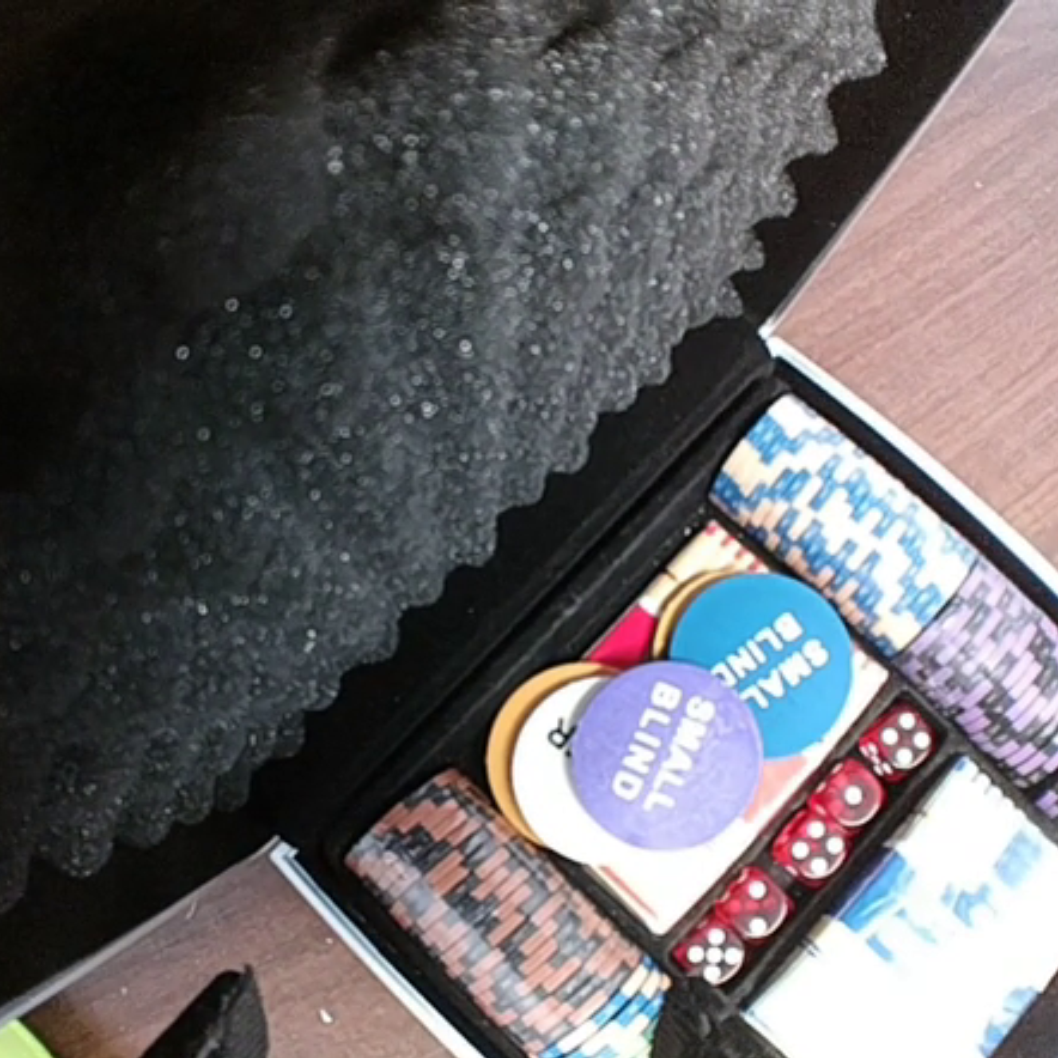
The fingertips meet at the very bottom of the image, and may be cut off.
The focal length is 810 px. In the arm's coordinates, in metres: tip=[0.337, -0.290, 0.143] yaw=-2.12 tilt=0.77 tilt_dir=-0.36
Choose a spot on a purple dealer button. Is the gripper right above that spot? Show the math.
Purple dealer button: pixel (664, 743)
Spot straight below the gripper: (523, 945)
Gap right in the picture ~ 0.035 m
Gap up in the picture ~ 0.047 m
Picture right, in the arm's axes = (cos(yaw), sin(yaw)) = (cos(-2.12), sin(-2.12)) = (-0.522, -0.853)
Picture up, in the arm's axes = (-sin(yaw), cos(yaw)) = (0.853, -0.522)
Move = gap right * picture right + gap up * picture up = 0.035 * (-0.522, -0.853) + 0.047 * (0.853, -0.522) = (0.022, -0.054) m
New position = tip + move = (0.337, -0.290) + (0.022, -0.054) = (0.359, -0.344) m
Length of the move = sqrt(0.022**2 + (-0.054)**2) = 0.058 m
Lined up (within 0.02 m)? 0.058 >= 0.02, so no
